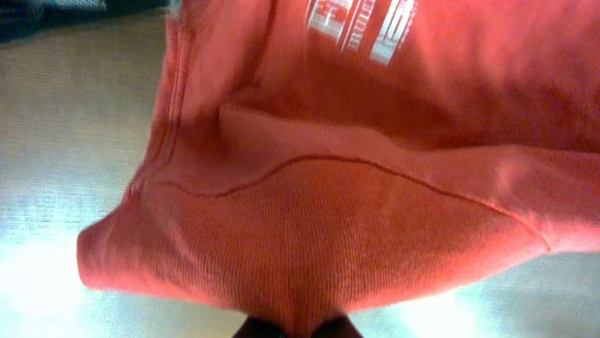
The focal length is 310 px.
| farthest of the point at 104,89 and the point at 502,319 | the point at 502,319 |
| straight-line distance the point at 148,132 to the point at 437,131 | 19 cm |
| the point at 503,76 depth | 19 cm |
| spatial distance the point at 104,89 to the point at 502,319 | 39 cm |
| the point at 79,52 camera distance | 19 cm |
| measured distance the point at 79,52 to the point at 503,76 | 27 cm |
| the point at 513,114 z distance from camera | 20 cm |
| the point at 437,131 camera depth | 19 cm |
